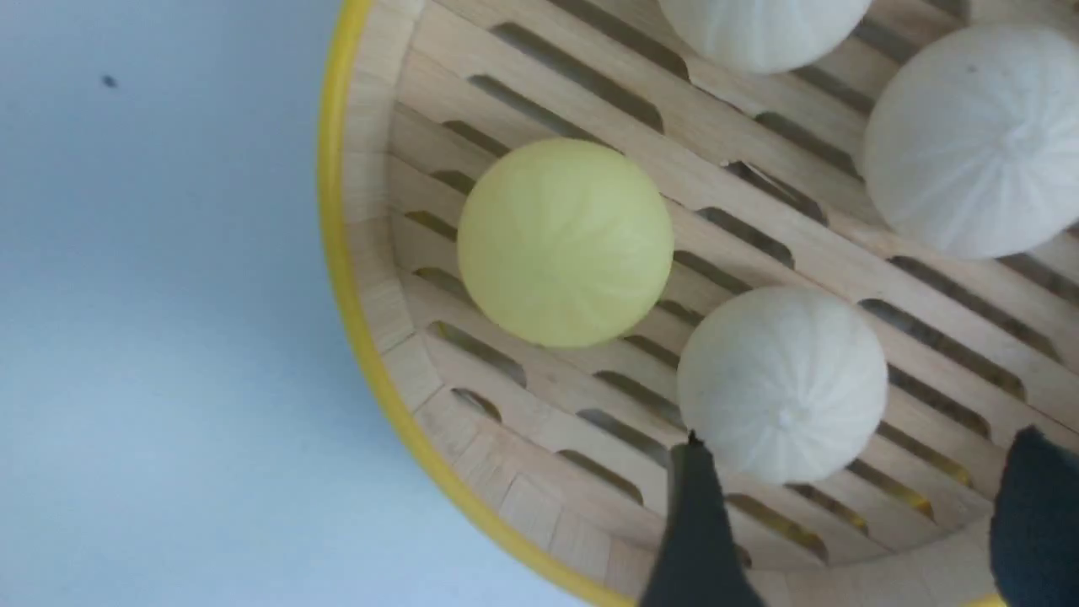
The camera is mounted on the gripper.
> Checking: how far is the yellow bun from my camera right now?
0.184 m
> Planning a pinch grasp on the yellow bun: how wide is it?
0.055 m
